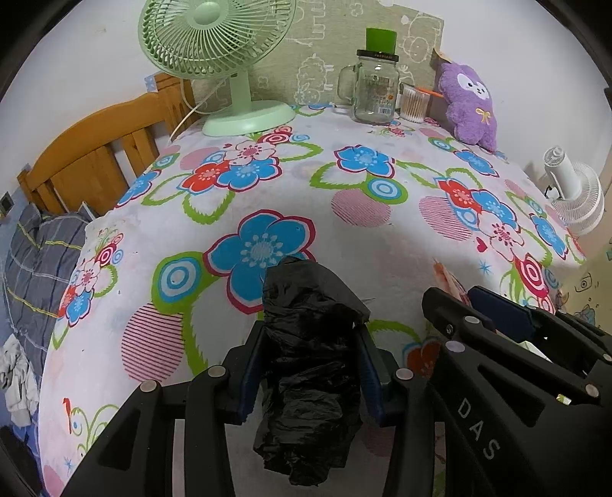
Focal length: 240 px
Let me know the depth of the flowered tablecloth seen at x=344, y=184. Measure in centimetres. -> 22.2 cm.
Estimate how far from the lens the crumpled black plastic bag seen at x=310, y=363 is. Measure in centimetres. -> 9.0 cm.
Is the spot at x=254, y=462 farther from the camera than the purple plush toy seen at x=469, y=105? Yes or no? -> No.
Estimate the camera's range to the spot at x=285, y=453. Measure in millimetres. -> 65 mm.
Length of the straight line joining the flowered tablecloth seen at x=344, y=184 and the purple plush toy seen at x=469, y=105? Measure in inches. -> 14.6 in.
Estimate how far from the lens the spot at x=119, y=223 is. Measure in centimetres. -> 19.9 cm.
